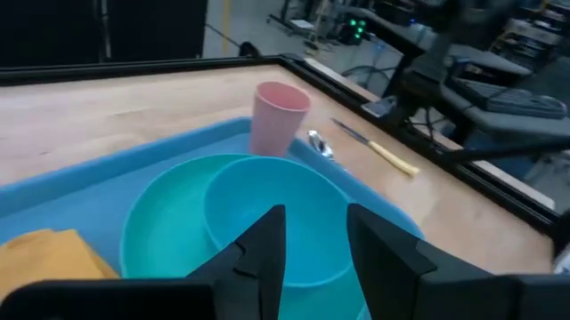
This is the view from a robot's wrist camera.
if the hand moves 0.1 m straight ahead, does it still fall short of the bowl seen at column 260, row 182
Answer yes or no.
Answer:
Yes
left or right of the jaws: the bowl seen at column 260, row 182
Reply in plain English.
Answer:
Going by the photo, left.
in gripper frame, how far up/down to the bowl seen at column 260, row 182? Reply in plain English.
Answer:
Shift 0.071 m down.
